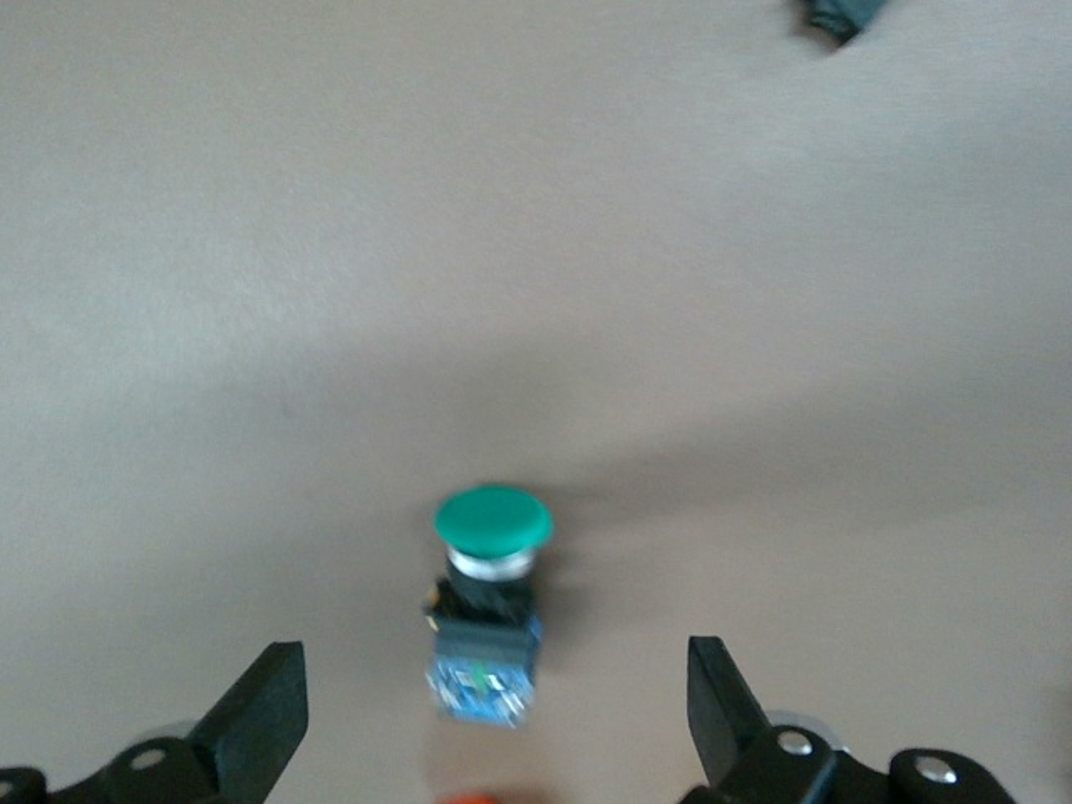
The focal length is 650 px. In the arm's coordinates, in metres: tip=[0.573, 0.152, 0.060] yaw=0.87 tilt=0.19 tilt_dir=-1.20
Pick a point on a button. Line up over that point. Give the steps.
Button: at (491, 603)
Going straight down, the gripper lands at: (522, 564)
Gap right in the picture ≈ -0.011 m
Gap up in the picture ≈ -0.015 m
Picture right, in the arm's axes = (cos(yaw), sin(yaw)) = (cos(0.87), sin(0.87)) = (0.645, 0.764)
Picture up, in the arm's axes = (-sin(yaw), cos(yaw)) = (-0.764, 0.645)
Move = gap right × picture right + gap up × picture up = -0.011 × (0.645, 0.764) + (-0.015) × (-0.764, 0.645) = (0.004, -0.018) m
Target = tip + move = (0.573, 0.152) + (0.004, -0.018) = (0.577, 0.134) m
Length of the move = √(0.004² + (-0.018)²) = 0.018 m
Lined up before moving (within 0.02 m)? 0.018 < 0.02, so yes
